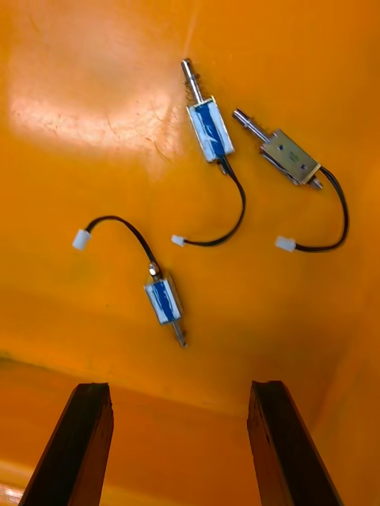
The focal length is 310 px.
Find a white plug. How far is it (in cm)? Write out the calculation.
Location: (81, 239)
Edges: (77, 248), (86, 231)
Span in pixels = √((86 - 77)² + (248 - 231)²) = 19 px
Physical span ≈ 1.2 cm
Depth = focal length × physical span / span in pixels = 310 × 1.2 / 19 = 19.6 cm
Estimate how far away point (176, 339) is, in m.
0.209
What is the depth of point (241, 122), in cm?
16.6
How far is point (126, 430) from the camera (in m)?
0.191
